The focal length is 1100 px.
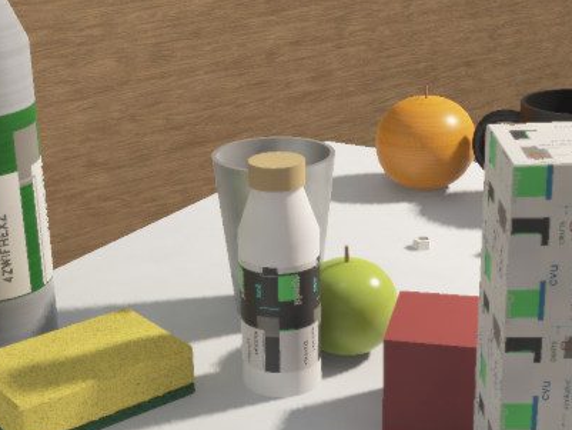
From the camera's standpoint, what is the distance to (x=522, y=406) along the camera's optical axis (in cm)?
46.9

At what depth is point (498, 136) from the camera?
0.473m

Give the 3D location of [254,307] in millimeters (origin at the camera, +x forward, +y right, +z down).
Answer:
(590, -17, 50)

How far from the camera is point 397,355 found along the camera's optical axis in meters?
0.542

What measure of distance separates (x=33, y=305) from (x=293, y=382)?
16.6cm

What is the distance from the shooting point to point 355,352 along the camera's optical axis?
63.5 centimetres

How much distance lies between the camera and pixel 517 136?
472 millimetres

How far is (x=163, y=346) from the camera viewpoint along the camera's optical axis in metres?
0.598

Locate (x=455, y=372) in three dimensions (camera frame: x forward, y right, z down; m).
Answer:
(0.538, 0.082, 0.076)

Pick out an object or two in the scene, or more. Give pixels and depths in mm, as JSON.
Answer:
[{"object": "bottle", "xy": [280, 279], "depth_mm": 579}, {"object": "sponge", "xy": [77, 380], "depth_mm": 562}, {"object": "block", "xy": [430, 370], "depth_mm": 541}]

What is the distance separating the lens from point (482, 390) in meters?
0.513

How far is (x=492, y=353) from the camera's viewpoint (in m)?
0.485
